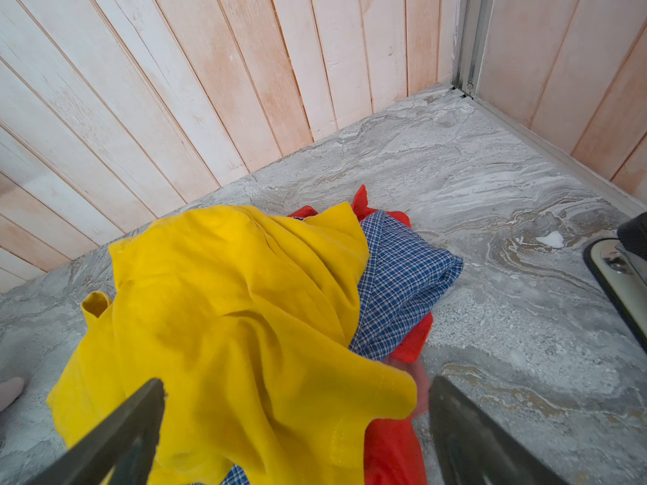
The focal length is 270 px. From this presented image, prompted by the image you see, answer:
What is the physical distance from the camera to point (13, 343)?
410mm

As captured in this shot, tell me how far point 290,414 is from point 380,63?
491 millimetres

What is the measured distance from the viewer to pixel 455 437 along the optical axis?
0.280 feet

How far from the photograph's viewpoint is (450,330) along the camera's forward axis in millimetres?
278

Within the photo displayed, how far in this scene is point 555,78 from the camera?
15.19 inches

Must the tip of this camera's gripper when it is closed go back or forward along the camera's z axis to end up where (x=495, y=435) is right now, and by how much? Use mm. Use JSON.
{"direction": "back", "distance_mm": 23}

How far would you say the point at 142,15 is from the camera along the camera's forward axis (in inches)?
12.64

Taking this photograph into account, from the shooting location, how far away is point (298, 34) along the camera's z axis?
1.290 ft

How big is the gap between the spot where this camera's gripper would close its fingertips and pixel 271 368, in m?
0.071

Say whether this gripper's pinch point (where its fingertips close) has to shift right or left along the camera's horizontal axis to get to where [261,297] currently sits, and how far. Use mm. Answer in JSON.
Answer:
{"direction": "left", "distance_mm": 27}

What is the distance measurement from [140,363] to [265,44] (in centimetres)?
41.5

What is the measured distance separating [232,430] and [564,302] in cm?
29.7

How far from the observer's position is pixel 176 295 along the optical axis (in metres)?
0.173

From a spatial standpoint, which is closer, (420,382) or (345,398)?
(345,398)

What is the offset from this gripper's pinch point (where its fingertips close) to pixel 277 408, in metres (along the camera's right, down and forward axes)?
(-0.015, 0.039, 0.058)

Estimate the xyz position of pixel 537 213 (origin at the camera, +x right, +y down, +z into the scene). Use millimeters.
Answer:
(229, -30, 321)

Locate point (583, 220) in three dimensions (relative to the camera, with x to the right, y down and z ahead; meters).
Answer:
(0.261, -0.022, 0.306)

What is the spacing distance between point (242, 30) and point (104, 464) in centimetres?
45.5

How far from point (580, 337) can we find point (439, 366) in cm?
11.4

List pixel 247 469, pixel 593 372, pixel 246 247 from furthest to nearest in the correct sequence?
pixel 593 372 > pixel 246 247 > pixel 247 469

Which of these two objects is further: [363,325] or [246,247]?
[363,325]

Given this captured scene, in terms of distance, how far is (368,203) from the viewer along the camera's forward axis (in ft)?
1.189

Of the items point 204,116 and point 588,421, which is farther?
point 204,116

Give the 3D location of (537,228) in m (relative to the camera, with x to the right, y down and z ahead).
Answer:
(0.223, -0.014, 0.312)

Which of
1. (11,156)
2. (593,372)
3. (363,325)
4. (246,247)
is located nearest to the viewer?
(246,247)

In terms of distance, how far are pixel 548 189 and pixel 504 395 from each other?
0.221 metres

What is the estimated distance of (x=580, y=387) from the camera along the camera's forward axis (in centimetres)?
23.7
